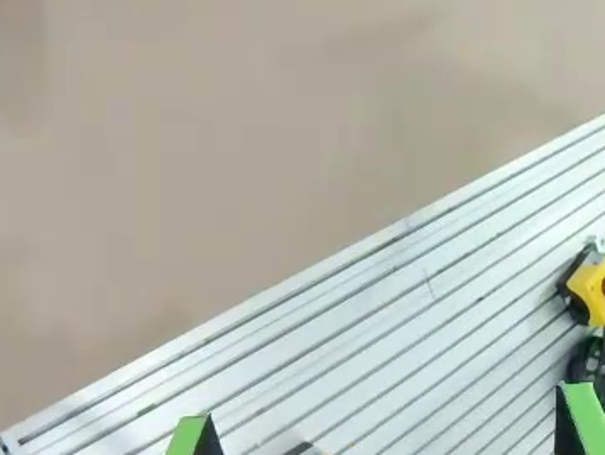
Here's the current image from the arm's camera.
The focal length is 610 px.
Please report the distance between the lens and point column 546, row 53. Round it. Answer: Close to 0.61 metres.
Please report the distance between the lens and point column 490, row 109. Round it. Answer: Close to 0.57 metres.
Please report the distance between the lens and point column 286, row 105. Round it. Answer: Close to 0.47 metres.
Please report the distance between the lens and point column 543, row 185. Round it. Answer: Close to 0.79 metres.
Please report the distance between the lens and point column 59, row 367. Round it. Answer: Close to 0.39 metres.
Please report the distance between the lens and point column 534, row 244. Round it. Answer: Close to 0.78 metres.
